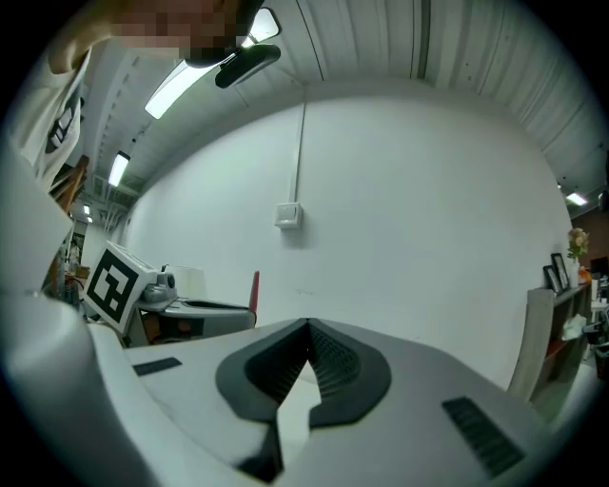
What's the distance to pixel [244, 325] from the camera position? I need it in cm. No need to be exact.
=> 14 cm
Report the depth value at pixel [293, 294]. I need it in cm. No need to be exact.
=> 47 cm
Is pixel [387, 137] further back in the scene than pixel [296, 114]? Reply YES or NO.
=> NO
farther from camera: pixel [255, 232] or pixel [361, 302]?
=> pixel [255, 232]
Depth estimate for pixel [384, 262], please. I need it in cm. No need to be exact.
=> 40 cm
